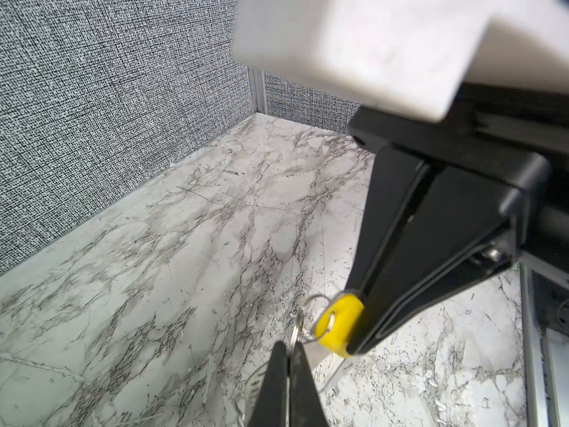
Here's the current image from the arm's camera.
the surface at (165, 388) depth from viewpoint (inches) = 11
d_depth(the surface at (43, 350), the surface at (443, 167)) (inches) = 9
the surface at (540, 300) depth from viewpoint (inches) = 12
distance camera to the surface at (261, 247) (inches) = 16
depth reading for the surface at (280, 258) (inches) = 15
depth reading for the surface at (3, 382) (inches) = 11
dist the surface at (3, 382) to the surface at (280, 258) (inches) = 15
